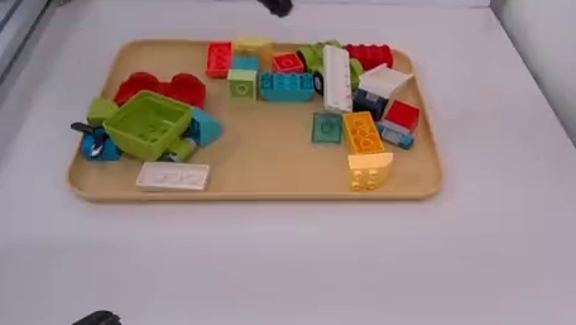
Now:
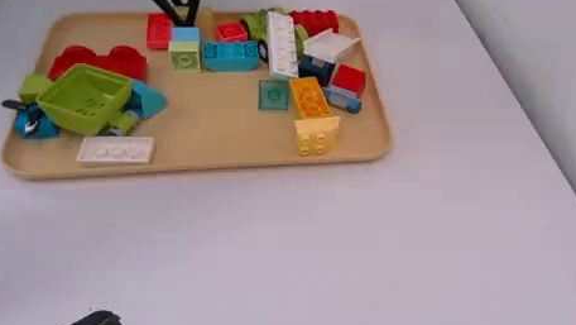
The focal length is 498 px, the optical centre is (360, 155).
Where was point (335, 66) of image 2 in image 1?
[388, 101]
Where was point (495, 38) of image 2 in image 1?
[550, 78]
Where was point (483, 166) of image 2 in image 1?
[537, 210]
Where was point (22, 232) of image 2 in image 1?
[82, 253]
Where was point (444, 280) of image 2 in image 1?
out of view
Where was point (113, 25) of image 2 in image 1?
[175, 53]
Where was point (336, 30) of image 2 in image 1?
[390, 66]
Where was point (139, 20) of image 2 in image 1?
[201, 49]
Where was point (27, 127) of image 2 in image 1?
[92, 149]
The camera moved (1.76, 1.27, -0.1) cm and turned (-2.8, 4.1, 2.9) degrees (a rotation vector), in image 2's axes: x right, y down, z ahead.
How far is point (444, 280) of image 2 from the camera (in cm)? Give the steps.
Match in image 1: out of view, so can't triangulate
Depth by eye ≈ 44.1 cm
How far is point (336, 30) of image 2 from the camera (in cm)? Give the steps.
Match in image 1: (390, 66)
Lens distortion: small
Without the rotation = (390, 66) rotated by (2.8, -4.1, -2.9) degrees = (349, 40)
Disparity in x = 349 − 336 = 13 px
Pixels from centre = 349 − 360 = -11 px
Depth = (focal length × move right − pixels from centre × move ahead) / disparity = (498 × 1.76 − (-11) × (-0.1)) / 13 = (876.48 − 1.1) / 13 = 875.38 / 13 = 67.3 cm
